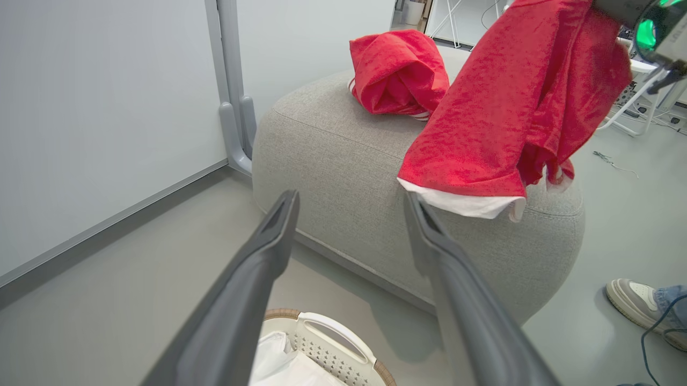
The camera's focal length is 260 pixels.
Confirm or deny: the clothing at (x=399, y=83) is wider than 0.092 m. yes
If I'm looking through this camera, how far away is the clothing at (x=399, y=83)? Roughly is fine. approx. 36 cm
